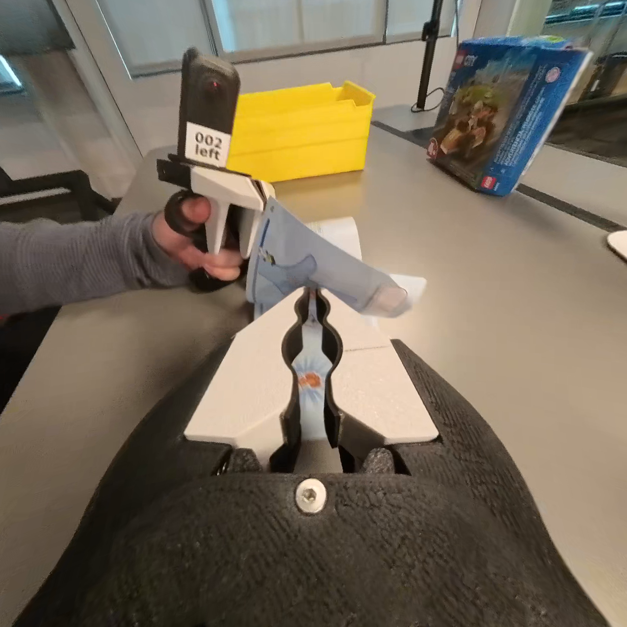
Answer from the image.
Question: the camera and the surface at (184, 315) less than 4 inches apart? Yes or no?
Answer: No.

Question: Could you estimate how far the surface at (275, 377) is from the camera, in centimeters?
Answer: 8.1 centimeters.

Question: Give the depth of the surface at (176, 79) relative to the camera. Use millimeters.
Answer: 2180 millimeters.

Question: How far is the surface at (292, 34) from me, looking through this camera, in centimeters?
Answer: 226.1 centimeters.

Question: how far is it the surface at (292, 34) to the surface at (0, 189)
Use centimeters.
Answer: 244.9 centimeters.

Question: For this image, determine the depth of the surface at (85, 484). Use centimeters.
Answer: 15.7 centimeters.

